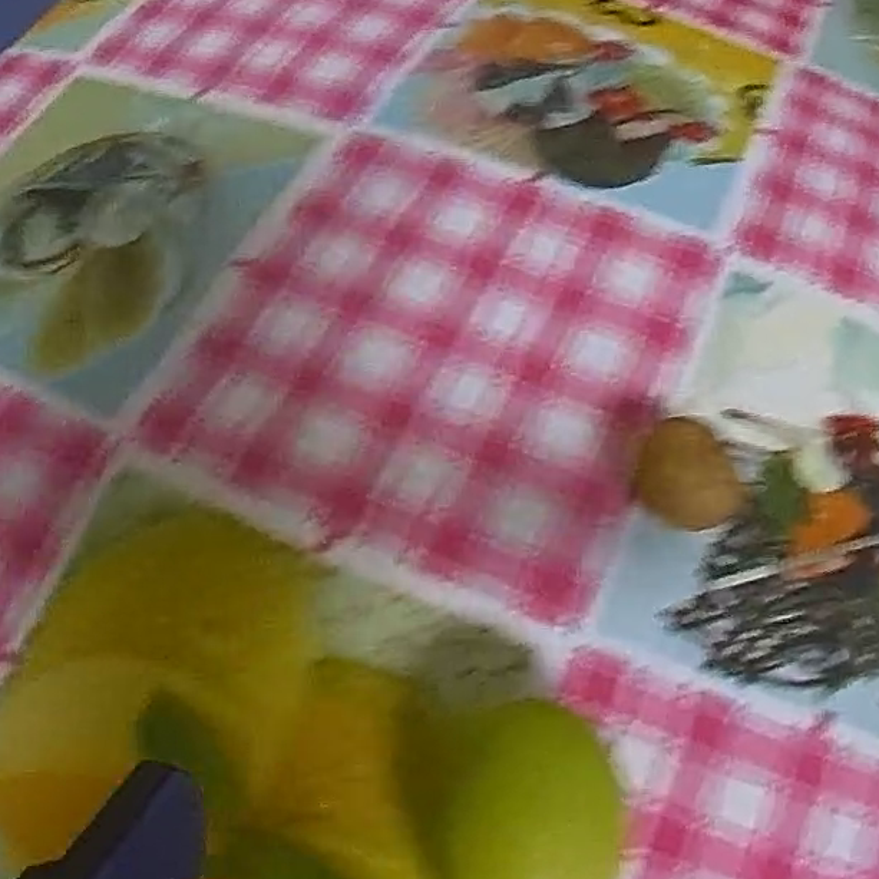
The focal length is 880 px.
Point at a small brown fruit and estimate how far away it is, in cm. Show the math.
Location: (687, 481)
Edge pixels: (651, 429), (712, 527)
Apparent span = √((712 − 651)² + (527 − 429)²) = 115 px
Actual span ≈ 2.5 cm
Depth = focal length × actual span ÷ apparent span = 880 × 2.5 ÷ 115 = 19.1 cm
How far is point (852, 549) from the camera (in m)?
0.207
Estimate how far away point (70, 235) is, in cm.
21.9
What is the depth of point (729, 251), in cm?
23.7
